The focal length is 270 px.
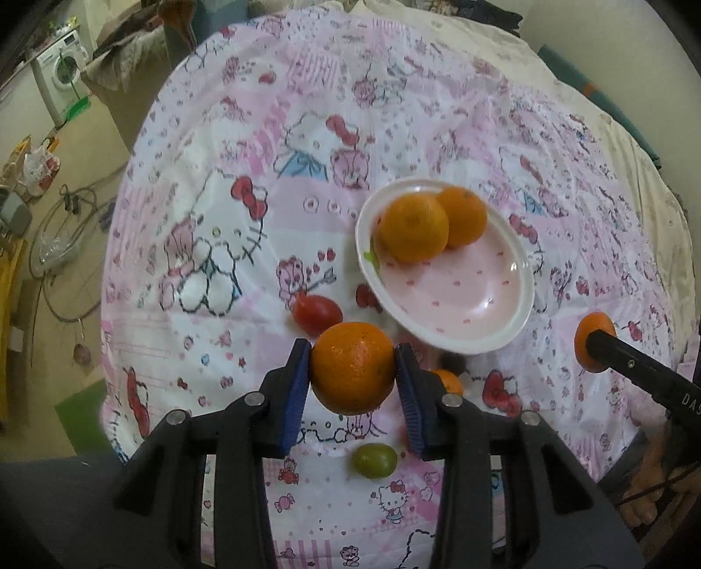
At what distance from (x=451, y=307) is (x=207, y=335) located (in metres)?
0.215

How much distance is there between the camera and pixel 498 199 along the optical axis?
311mm

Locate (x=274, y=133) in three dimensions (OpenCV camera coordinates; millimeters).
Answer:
(-91, -172, 272)

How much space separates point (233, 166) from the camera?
227 millimetres

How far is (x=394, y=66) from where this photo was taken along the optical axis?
38.8cm

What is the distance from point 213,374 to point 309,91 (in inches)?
15.34

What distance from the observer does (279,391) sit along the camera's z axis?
8.4 cm

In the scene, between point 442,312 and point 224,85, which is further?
point 224,85

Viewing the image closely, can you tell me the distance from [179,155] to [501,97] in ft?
1.949

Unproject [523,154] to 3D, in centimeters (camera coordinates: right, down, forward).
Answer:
(30.1, -22.3, 36.5)

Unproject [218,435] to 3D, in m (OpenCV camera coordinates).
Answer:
(-0.037, 0.042, 0.059)

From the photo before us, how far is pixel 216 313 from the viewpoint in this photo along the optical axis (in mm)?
184

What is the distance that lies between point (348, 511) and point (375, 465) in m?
0.048

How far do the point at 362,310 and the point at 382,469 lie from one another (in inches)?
5.07

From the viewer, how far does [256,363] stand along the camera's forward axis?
182mm

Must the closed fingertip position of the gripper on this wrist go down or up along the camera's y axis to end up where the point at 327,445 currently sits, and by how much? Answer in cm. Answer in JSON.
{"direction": "down", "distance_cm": 8.7}

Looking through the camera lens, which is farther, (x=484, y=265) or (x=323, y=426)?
(x=484, y=265)

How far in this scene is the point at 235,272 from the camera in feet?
0.655

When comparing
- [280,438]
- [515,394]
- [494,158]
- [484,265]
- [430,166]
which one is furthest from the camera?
[494,158]

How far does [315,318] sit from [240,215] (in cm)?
11.1

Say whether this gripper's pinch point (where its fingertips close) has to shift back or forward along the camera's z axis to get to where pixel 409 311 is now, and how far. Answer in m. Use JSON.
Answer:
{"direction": "forward", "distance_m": 0.095}

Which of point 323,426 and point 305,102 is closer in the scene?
point 323,426

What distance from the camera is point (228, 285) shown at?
0.192 m

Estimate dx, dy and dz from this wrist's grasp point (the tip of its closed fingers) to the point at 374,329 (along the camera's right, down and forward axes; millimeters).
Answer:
(10, -13, -10)

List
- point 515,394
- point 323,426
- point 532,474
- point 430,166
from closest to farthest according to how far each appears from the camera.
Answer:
point 532,474 < point 323,426 < point 515,394 < point 430,166

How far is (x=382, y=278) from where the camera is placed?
23.5cm

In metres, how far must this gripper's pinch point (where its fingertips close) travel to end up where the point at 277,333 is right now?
0.087
